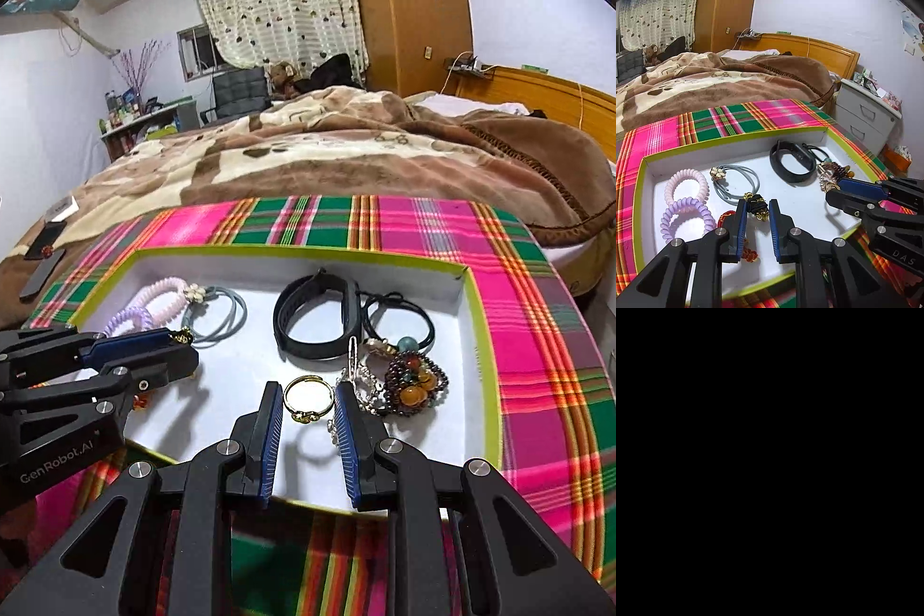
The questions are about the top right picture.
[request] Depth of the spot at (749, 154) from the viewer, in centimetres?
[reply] 19.1 centimetres
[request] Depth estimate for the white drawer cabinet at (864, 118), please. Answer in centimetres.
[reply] 69.0 centimetres
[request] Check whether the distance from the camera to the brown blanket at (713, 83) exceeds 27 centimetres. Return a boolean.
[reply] true
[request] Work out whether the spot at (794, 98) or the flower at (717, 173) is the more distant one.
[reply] the spot at (794, 98)
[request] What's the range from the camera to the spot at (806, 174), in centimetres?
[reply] 16.8 centimetres
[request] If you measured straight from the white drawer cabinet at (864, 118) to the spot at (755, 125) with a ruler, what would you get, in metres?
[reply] 0.735 metres
